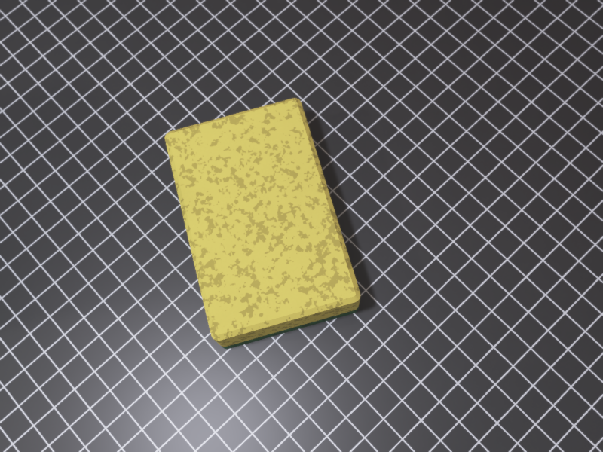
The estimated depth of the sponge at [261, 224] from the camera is 29.1 cm.
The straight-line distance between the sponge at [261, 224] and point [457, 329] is 9.6 cm.
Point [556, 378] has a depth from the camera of 29.3 cm.
